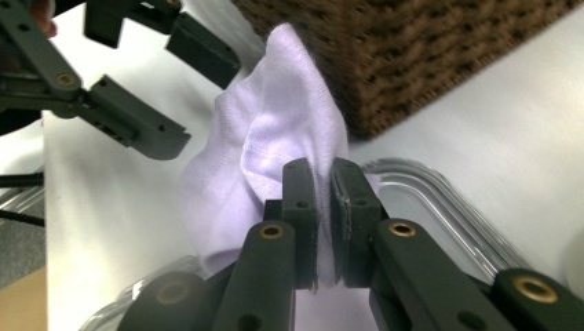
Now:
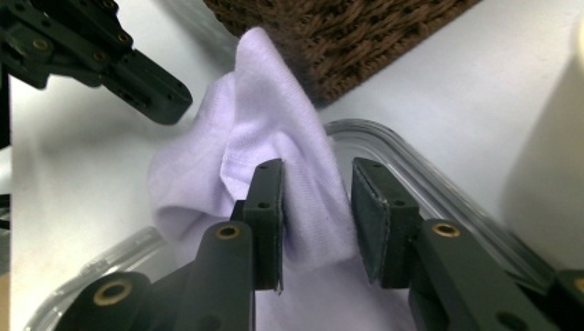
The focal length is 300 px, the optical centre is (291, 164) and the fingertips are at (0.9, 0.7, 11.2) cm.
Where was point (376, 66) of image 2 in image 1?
[425, 102]
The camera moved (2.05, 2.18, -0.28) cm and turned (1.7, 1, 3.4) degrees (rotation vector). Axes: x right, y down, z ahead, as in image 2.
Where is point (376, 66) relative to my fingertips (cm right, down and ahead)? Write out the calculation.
In image 1: (425, 102)
Lens distortion: small
Corrected for the turn = (425, 102) rotated by (-1.7, -1, -3.4) degrees = (414, 104)
Shift in x = 414 − 376 = 38 px
Pixels from centre = 414 − 291 = 123 px
Depth = (focal length × move right − pixels from centre × move ahead) / shift = (300 × 2.05 − 123 × (-0.28)) / 38 = (615 − (-34.44)) / 38 = 649.44 / 38 = 17.1 cm
Right of the camera = (x − centre x) × depth / focal length = (376 − 291) × 17.1 / 300 = 4.8 cm
Down from the camera = (y − centre y) × depth / focal length = (66 − 164) × 17.1 / 300 = -5.6 cm
From the fingertips = (right, down, depth) − fingertips = (4.8, -5.6, 17.1) − (0.9, 0.7, 11.2) = (3.9, -6.3, 5.9) cm
Is that point where the fingertips would close? no
